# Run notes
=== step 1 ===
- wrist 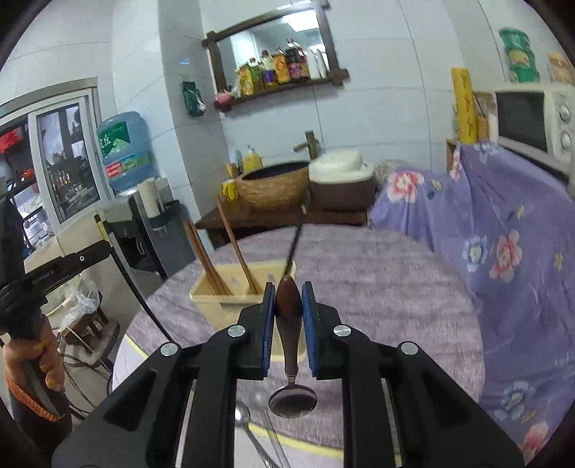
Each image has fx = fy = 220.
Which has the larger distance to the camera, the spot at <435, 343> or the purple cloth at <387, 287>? The purple cloth at <387, 287>.
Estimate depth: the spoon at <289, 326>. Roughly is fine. Around 11 cm.
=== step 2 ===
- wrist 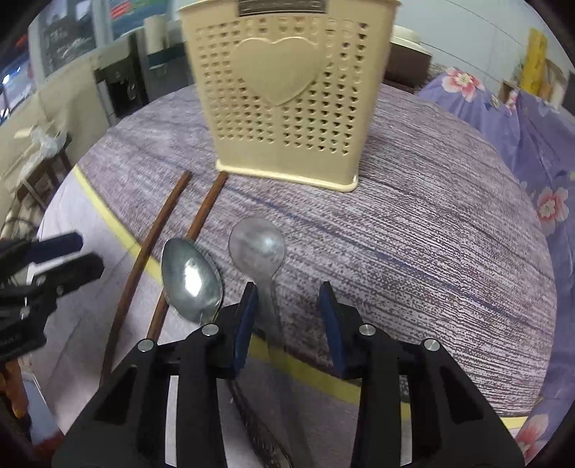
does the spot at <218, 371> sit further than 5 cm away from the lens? Yes.
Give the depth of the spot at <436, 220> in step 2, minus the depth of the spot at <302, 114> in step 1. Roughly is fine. -90 cm.
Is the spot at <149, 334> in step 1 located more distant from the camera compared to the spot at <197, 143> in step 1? No.
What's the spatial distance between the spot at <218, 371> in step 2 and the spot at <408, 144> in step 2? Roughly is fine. Around 29 cm.
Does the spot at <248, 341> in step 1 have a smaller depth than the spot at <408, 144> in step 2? Yes.
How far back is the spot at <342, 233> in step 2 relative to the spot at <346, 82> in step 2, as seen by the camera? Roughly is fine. Around 5 cm.
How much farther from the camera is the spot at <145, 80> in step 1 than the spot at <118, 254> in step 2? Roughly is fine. 62 cm.
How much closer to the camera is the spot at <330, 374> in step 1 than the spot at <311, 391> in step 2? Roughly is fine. 3 cm.
